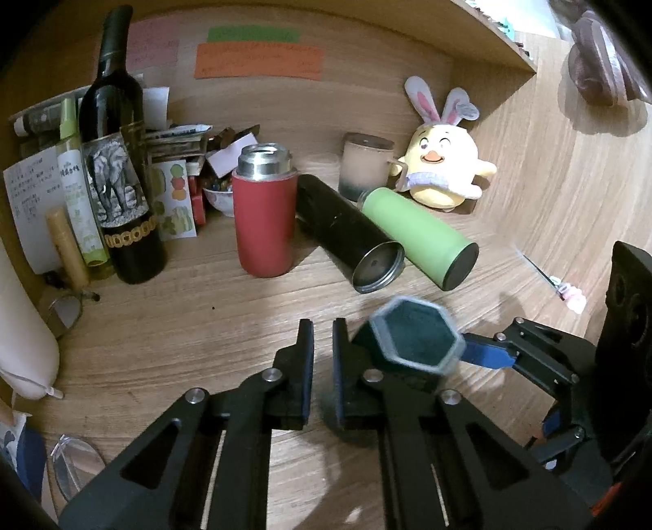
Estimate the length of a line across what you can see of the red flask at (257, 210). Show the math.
Physical size ≈ 5.8 cm
Edge pixels: (233, 209), (295, 212)
Size in the image = sqrt((295 - 233)^2 + (212 - 209)^2) = 62 px
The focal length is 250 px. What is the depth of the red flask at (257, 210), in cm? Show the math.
Depth = focal length * physical size / size in the image = 250 * 5.8 / 62 = 23.4 cm
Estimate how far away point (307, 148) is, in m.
0.417
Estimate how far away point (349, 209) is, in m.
0.274
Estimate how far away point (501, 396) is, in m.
0.160
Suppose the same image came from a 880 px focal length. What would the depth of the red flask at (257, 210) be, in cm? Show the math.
Depth = focal length * physical size / size in the image = 880 * 5.8 / 62 = 82.3 cm
